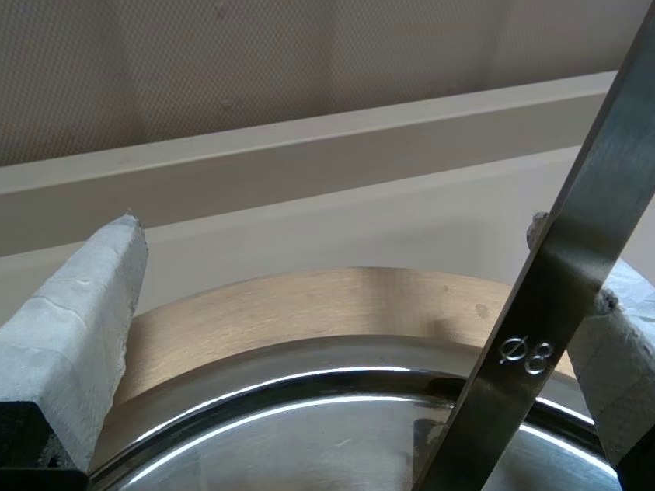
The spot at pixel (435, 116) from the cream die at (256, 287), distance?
Not in the image
Could you estimate how far the spot at pixel (492, 270) is from the camera?
18.7 cm
Guess how far the shiny lid at (295, 447) is from the lens.
13.8 cm
Measure how far the spot at pixel (343, 449) and the spot at pixel (147, 402) are from each other.
5.6 cm
